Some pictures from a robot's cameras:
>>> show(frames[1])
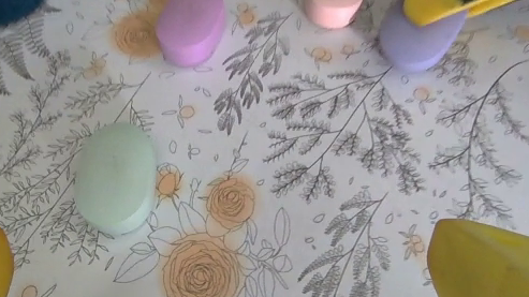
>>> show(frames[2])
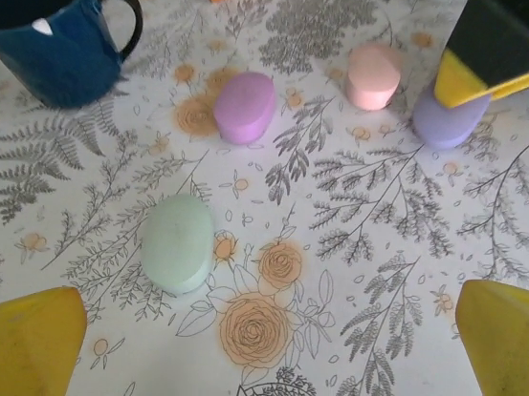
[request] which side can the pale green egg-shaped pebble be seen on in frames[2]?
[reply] left
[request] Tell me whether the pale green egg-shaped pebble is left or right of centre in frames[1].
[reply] left
